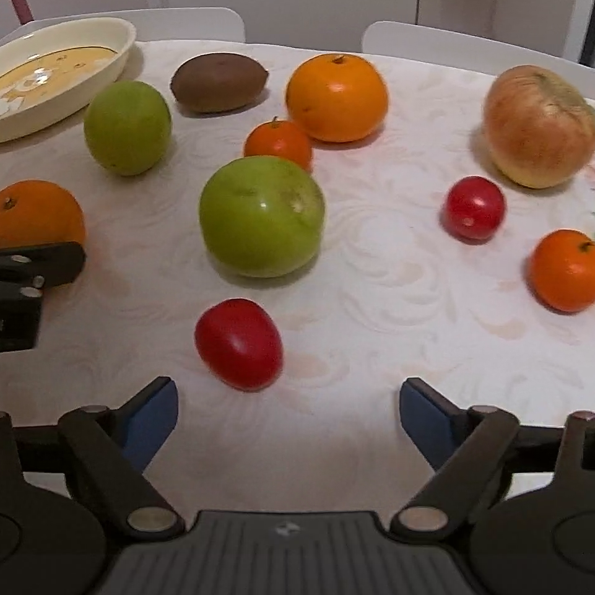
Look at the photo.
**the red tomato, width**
roughly 3.0cm

